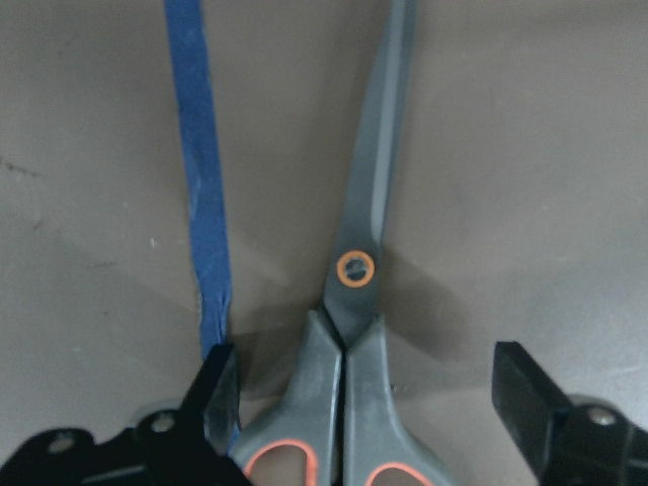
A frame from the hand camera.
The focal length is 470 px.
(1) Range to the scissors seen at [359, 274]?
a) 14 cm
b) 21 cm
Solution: a
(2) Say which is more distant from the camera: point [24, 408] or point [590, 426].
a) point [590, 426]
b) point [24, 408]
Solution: b
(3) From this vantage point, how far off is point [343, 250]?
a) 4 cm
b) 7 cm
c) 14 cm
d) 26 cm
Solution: c
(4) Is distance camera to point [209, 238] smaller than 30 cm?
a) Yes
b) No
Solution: a
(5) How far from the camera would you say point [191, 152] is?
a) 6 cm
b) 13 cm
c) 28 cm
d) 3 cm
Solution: b
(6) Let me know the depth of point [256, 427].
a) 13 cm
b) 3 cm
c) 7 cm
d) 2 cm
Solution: a
